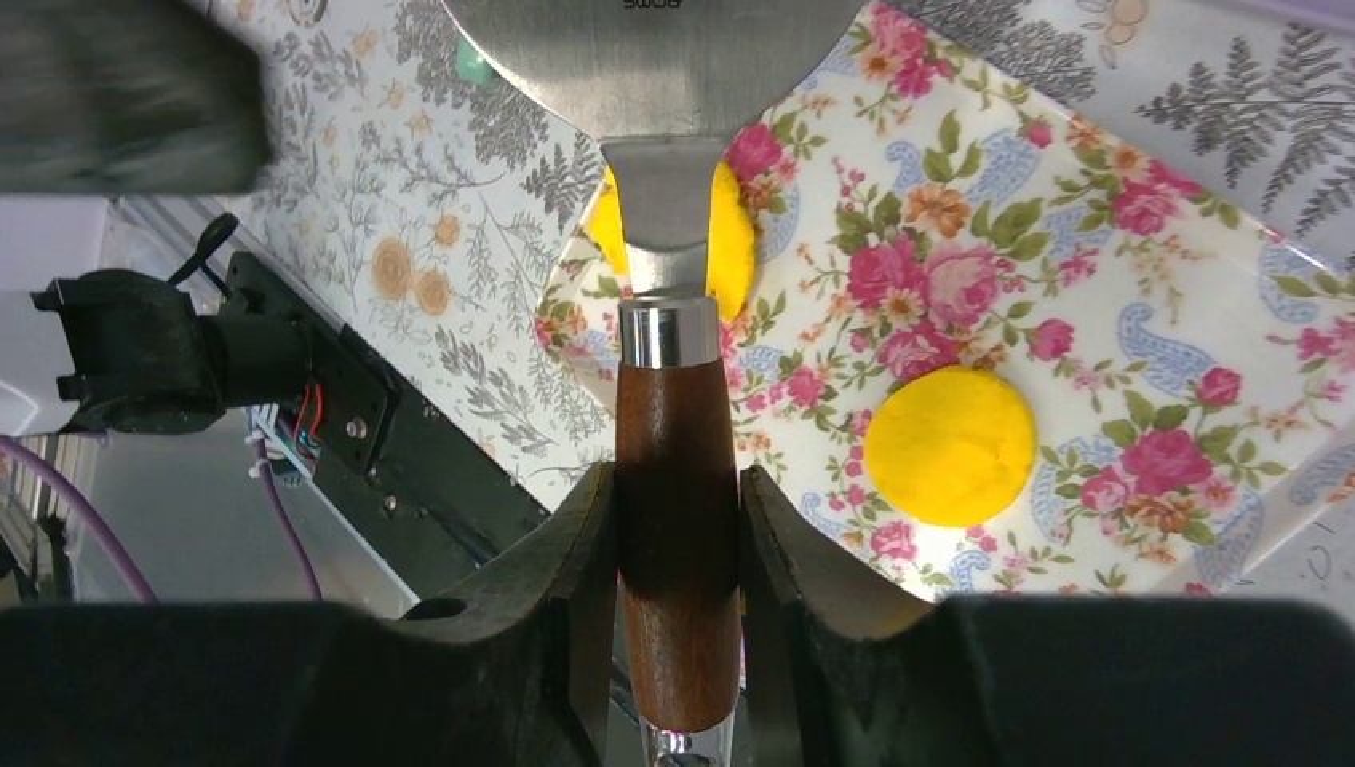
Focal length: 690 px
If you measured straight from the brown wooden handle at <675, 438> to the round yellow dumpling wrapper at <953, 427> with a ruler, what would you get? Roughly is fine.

~18 centimetres.

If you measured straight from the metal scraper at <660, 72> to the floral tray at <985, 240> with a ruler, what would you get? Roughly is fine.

~19 centimetres.

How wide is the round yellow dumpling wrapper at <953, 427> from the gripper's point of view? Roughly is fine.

~6 centimetres.

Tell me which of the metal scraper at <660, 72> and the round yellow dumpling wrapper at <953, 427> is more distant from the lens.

The round yellow dumpling wrapper.

